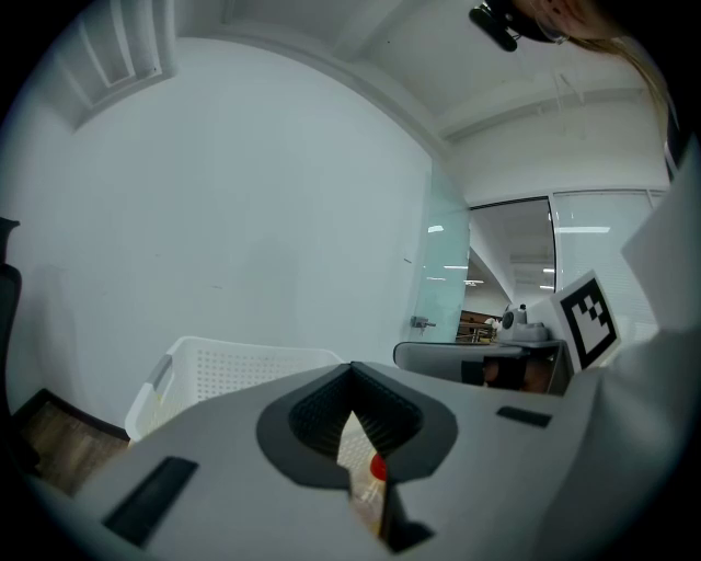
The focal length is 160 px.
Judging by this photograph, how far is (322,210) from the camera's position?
786mm

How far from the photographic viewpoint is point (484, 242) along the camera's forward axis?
2.667 meters

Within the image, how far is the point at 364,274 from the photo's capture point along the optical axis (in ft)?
3.106

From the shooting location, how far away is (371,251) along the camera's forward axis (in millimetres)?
965

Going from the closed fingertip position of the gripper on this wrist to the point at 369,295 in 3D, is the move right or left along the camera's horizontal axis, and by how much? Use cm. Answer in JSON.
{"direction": "right", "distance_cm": 10.7}

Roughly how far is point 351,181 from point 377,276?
0.582 m

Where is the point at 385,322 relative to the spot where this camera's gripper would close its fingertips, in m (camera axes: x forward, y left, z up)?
(0.955, -0.221, -0.228)

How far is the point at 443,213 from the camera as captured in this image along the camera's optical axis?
1.330 meters

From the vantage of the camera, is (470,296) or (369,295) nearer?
(369,295)

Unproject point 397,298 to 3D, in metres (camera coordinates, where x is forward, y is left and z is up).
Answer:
(1.109, -0.320, -0.126)

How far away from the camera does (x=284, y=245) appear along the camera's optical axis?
27.67 inches

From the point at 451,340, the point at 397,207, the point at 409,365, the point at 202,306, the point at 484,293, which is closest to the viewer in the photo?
the point at 409,365

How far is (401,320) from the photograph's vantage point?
1.154m

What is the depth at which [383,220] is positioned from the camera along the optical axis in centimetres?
100.3

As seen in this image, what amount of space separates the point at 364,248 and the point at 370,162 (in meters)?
0.572

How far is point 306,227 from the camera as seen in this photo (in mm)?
750

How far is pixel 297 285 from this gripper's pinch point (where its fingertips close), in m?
0.686

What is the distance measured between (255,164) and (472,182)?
242.8cm

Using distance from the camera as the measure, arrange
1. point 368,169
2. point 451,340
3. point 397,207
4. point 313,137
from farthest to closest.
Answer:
1. point 451,340
2. point 397,207
3. point 368,169
4. point 313,137

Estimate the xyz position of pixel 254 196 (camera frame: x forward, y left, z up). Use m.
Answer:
(0.613, 0.414, 0.363)

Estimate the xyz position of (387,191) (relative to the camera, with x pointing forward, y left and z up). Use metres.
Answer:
(1.005, -0.243, 0.592)

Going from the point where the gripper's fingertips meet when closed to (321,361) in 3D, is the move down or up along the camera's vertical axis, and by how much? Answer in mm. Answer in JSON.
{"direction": "down", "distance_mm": 164}

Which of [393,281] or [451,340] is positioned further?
[451,340]

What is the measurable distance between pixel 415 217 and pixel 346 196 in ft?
2.001

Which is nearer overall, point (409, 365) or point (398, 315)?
point (409, 365)

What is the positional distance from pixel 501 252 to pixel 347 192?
430.1 cm

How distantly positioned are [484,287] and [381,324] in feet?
17.749
